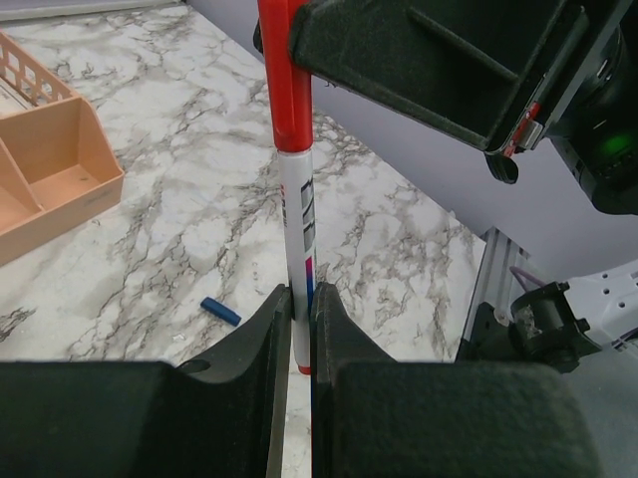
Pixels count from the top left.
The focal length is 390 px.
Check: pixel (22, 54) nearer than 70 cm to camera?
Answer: yes
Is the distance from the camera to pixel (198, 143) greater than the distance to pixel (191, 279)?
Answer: yes
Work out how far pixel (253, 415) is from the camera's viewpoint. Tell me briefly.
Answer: About 6.4 cm from the camera.
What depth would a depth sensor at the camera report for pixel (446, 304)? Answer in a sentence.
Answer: That's 56.0 cm.
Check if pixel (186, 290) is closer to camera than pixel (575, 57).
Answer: no
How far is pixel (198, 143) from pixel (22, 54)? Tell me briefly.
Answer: About 20.0 cm, straight-line.
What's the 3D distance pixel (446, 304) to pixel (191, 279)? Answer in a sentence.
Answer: I'd say 35.4 cm.
